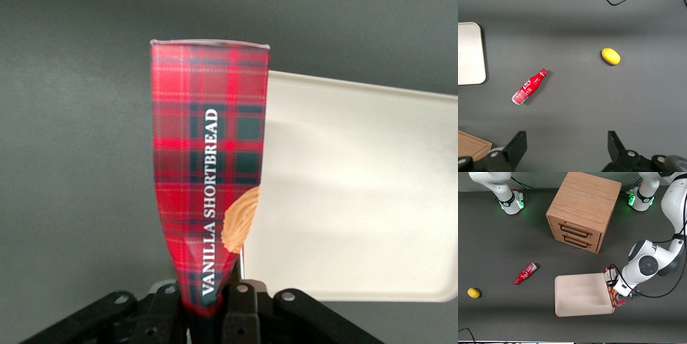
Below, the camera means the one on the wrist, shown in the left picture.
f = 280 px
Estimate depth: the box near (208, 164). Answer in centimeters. About 9.5 centimeters
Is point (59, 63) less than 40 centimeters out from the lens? Yes
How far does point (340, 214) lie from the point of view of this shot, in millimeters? About 349 millimeters
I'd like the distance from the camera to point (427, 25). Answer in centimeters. About 32.8 centimeters
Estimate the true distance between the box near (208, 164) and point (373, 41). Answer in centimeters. About 32.5 centimeters
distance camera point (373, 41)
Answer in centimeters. About 32.2 centimeters
